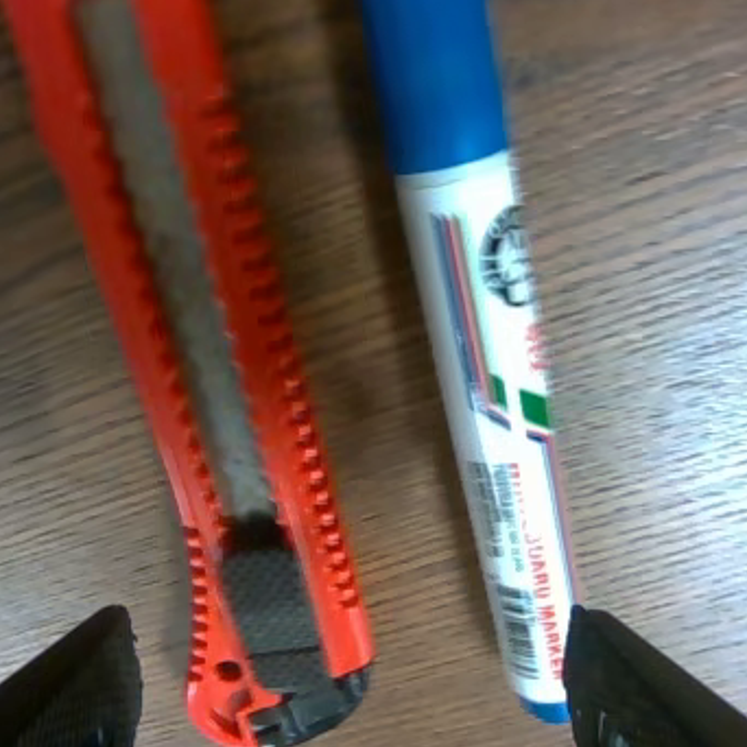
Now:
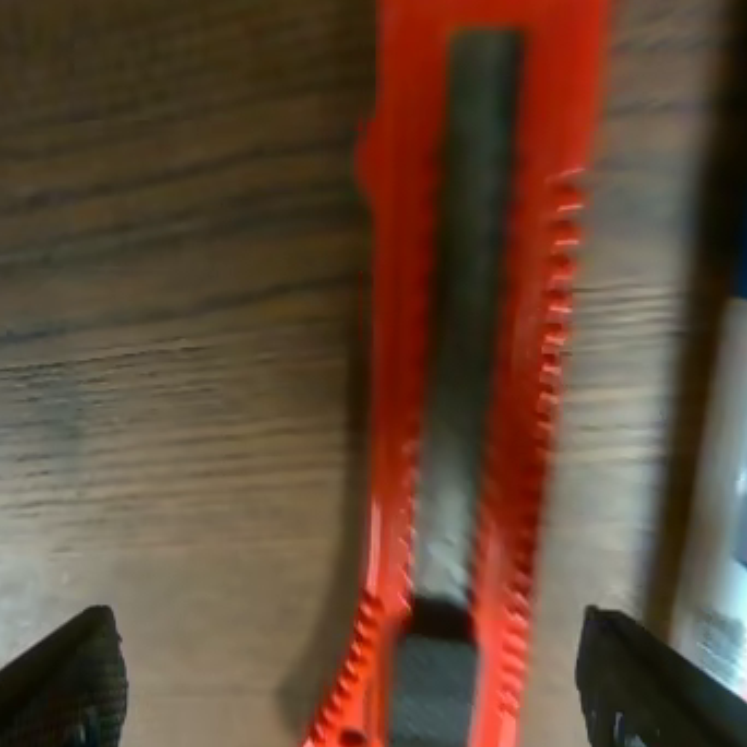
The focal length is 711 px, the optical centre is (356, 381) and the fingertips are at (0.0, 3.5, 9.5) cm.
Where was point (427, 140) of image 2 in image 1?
[79, 102]
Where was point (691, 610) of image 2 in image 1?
[467, 470]
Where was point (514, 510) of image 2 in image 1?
[280, 417]
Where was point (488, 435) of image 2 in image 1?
[230, 351]
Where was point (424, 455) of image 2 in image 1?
[188, 382]
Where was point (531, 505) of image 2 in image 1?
[291, 408]
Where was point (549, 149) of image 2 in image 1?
[182, 86]
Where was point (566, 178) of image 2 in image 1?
[205, 106]
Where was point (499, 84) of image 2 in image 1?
[129, 39]
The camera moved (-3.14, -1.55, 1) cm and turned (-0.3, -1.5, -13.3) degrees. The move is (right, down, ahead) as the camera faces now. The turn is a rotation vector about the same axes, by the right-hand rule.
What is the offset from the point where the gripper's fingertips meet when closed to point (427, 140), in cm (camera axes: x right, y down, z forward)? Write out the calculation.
Same point in image 1: (79, 102)
Lens distortion: small
With the camera's turn undone = (79, 102) rotated by (0.3, 1.5, 13.3) degrees = (171, 46)
Shift in x = 171 - 427 = -256 px
Pixels from centre = 171 - 356 = -185 px
Depth = (focal length * move right - pixels from centre * move ahead) / shift = (711 * (-3.14) - (-185) * 1) / (-256) = (-2232.54 - (-185)) / (-256) = -2047.54 / (-256) = 8.0 cm
Right of the camera = (x - centre x) * depth / focal length = (427 - 356) * 8.0 / 711 = 0.8 cm
Down from the camera = (y - centre y) * depth / focal length = (140 - 381) * 8.0 / 711 = -2.7 cm
Offset = (right, down, depth) - fingertips = (0.8, -2.7, 8.0) - (0.0, 3.5, 9.5) = (0.8, -6.2, -1.5) cm
Between the fingers? no
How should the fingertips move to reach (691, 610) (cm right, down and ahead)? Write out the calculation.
Same point in image 1: (467, 470)
Lens distortion: small
With the camera's turn undone = (467, 470) rotated by (0.3, 1.5, 13.3) degrees = (463, 492)
Shift in x = 463 - 691 = -228 px
Pixels from centre = 463 - 356 = 107 px
Depth = (focal length * move right - pixels from centre * move ahead) / shift = (711 * (-3.14) - 107 * 1) / (-228) = (-2232.54 - 107) / (-228) = -2339.54 / (-228) = 10.3 cm
Right of the camera = (x - centre x) * depth / focal length = (691 - 356) * 10.3 / 711 = 4.9 cm
Down from the camera = (y - centre y) * depth / focal length = (610 - 381) * 10.3 / 711 = 3.3 cm
Offset = (right, down, depth) - fingertips = (4.9, 3.3, 10.3) - (0.0, 3.5, 9.5) = (4.9, -0.2, 0.8) cm
Between the fingers? maybe
